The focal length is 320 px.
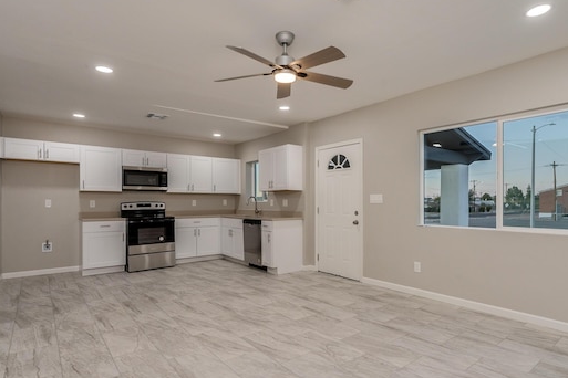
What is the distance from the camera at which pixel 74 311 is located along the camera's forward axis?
3722mm

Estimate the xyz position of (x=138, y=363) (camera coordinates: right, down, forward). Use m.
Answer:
(-1.09, 1.33, 2.47)

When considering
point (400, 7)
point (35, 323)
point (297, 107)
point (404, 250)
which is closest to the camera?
point (400, 7)

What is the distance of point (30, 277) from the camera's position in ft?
17.8

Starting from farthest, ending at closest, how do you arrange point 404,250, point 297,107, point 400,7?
1. point 297,107
2. point 404,250
3. point 400,7

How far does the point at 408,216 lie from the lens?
407cm

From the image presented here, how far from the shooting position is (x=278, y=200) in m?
6.35

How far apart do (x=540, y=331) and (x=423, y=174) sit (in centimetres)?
206

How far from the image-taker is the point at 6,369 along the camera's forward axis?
7.98 feet

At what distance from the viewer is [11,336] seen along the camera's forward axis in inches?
120

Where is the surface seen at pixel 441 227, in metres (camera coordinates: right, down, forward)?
(1.91, 0.47, 3.75)

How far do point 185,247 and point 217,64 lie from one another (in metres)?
4.05

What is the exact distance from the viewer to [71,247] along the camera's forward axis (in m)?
5.86

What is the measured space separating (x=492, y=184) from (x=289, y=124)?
3491 millimetres

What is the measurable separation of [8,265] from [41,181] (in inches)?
55.7

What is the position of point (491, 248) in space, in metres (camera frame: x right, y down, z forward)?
(2.23, 0.64, 3.27)

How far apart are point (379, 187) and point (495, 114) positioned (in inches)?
65.5

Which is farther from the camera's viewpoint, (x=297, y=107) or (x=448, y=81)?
(x=297, y=107)

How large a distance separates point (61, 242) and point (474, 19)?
6641mm

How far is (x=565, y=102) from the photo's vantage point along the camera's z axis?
2829mm

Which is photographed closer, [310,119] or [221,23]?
[221,23]

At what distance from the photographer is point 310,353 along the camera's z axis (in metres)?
2.52

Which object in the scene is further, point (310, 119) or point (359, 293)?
point (310, 119)
